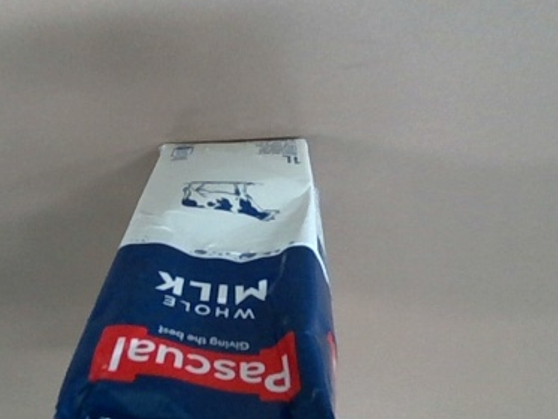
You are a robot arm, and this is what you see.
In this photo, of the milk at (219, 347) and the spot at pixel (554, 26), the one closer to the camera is the milk at (219, 347).
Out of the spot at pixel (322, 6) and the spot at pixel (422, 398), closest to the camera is the spot at pixel (322, 6).
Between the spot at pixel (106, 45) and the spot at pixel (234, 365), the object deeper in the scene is the spot at pixel (106, 45).
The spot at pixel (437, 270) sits 33.5 cm from the camera.
